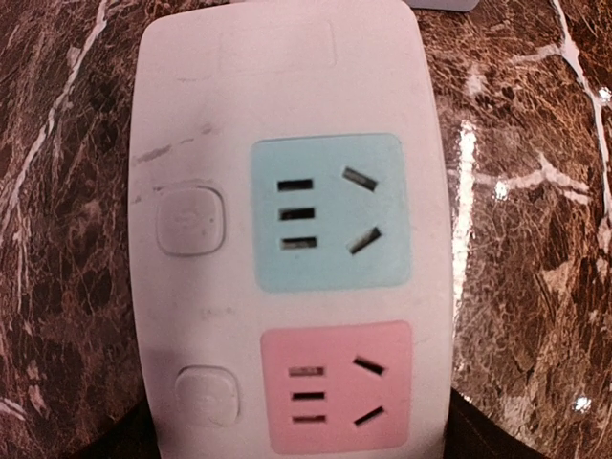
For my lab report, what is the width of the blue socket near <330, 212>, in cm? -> roughly 3.4 cm
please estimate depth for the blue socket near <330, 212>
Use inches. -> Looks like 2.7 in.
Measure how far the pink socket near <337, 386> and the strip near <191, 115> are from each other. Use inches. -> It's about 2.8 in.
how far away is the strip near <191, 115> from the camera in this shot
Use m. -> About 0.072 m.
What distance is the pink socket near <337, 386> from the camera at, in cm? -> Close to 6.8 cm.
